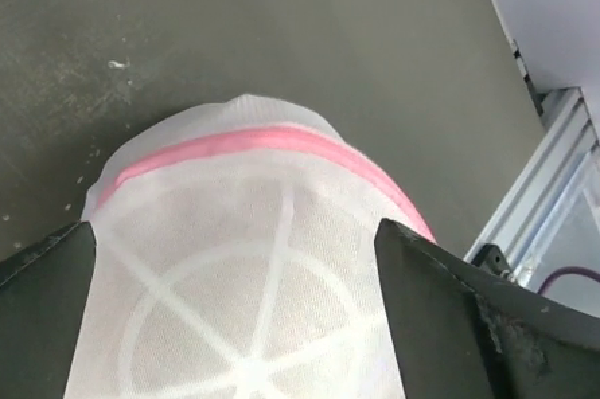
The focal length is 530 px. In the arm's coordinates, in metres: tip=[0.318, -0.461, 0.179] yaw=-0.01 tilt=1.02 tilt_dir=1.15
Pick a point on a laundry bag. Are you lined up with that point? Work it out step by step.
Laundry bag: at (236, 367)
Where the gripper would land if lowered straight down: (171, 225)
Error right in the image ≈ 0.020 m
Error up in the image ≈ -0.050 m
Image right, in the arm's axes = (cos(yaw), sin(yaw)) = (cos(-0.01), sin(-0.01)) = (1.000, -0.010)
Image up, in the arm's axes = (-sin(yaw), cos(yaw)) = (0.010, 1.000)
Move = error right × image right + error up × image up = 0.020 × (1.000, -0.010) + (-0.050) × (0.010, 1.000) = (0.019, -0.050) m
Goal = tip + move = (0.318, -0.461) + (0.019, -0.050) = (0.337, -0.511) m
Distance to move = √(0.019² + (-0.050)²) = 0.053 m
Lined up (within 0.02 m)? 0.053 ≥ 0.02, so no
